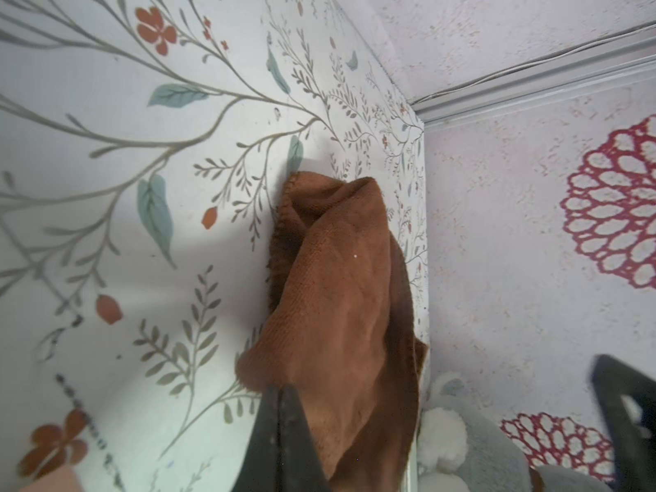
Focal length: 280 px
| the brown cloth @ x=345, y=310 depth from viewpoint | 5.6 in |
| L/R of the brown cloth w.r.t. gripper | right |
